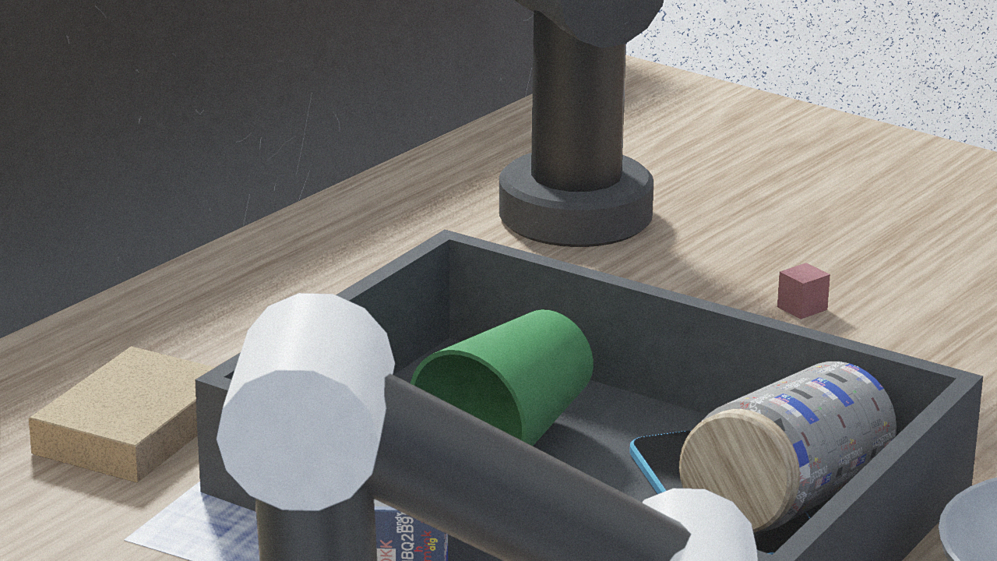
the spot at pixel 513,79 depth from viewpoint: 2.20 metres.
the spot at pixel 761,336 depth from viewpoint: 1.51 metres.
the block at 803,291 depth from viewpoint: 1.68 metres.
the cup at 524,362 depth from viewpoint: 1.46 metres.
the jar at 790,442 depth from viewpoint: 1.34 metres.
